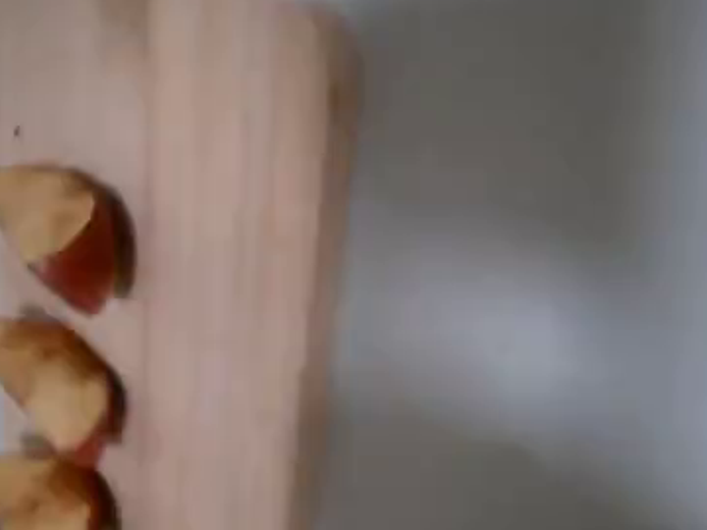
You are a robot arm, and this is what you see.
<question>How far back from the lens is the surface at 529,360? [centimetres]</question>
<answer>12.7</answer>
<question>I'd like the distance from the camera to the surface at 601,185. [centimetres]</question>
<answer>11.5</answer>
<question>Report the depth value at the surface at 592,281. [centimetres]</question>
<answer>11.8</answer>
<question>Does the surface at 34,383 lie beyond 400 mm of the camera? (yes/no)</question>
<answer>no</answer>
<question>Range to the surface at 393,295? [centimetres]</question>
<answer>14.3</answer>
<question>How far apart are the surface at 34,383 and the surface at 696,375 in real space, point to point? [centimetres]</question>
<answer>14.8</answer>
